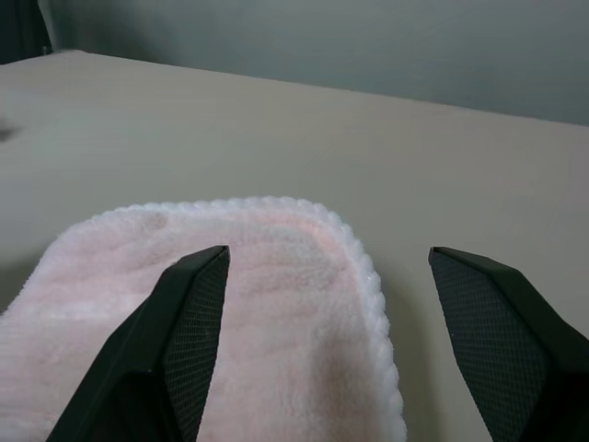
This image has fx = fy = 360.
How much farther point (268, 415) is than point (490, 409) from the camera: 49 mm.
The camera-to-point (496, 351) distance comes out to 70 mm.
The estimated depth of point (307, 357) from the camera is 135 mm.
